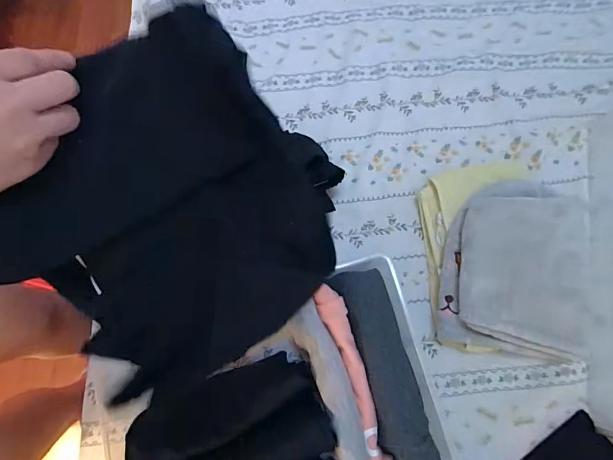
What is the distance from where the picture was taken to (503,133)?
58.1 centimetres

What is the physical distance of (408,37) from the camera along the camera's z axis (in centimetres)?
62.2

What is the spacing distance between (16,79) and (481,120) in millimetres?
570

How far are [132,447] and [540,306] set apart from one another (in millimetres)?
467

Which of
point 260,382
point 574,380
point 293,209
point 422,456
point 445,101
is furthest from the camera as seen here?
point 445,101

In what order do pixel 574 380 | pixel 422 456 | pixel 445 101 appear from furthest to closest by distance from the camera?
pixel 445 101
pixel 574 380
pixel 422 456

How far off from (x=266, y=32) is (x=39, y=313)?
1.797 ft

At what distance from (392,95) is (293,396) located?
0.45 metres

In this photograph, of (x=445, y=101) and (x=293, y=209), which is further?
(x=445, y=101)

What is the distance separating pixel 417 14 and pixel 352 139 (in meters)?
0.25

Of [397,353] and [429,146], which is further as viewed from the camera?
[429,146]

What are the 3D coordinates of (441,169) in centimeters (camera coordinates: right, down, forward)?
(19.7, -8.8, 56.6)

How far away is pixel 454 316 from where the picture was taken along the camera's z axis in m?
0.48

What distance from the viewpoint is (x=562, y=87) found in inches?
23.65

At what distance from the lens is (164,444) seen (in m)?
0.39

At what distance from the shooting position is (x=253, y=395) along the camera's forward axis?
1.340ft

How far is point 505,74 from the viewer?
0.61 meters

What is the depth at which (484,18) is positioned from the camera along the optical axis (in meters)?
0.63

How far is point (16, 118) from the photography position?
23.2 centimetres

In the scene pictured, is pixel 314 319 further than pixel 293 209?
Yes

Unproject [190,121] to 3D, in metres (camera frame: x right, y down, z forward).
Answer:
(-0.089, -0.083, 0.298)

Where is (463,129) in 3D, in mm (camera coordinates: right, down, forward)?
(237, -152, 586)

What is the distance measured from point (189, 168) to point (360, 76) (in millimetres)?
403
